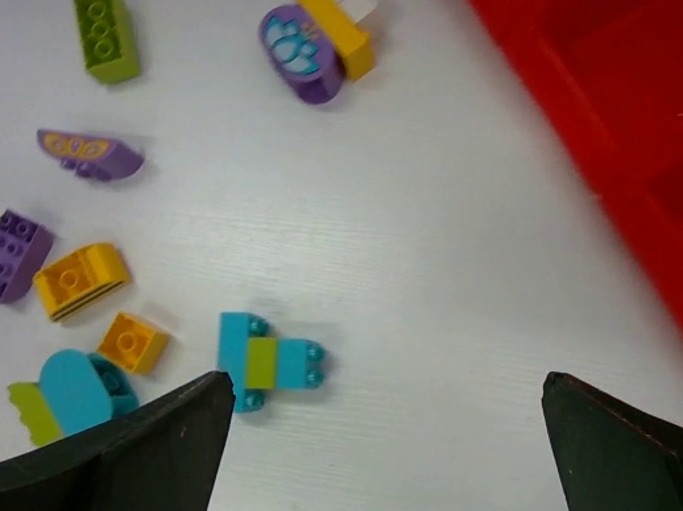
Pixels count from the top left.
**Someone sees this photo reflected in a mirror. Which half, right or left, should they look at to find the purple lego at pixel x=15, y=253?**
Right

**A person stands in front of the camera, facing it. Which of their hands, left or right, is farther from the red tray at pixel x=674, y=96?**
Right

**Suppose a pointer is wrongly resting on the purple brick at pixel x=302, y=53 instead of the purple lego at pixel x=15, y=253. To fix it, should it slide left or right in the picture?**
Left

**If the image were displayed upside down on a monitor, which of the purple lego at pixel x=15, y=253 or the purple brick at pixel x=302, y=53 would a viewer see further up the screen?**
The purple lego

